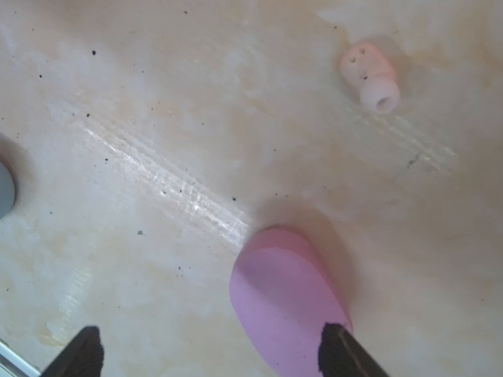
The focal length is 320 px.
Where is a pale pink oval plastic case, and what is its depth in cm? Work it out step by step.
Location: (284, 295)
Endpoints: (245, 330), (333, 286)
Apparent size = √((333 - 245)² + (330 - 286)²) = 98 px
Real size ≈ 4.1 cm
Depth = focal length · real size / apparent size = 320 · 4.1 / 98 = 13.4 cm
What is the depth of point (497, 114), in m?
0.119
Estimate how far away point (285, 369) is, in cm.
13.6
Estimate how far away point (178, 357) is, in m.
0.179
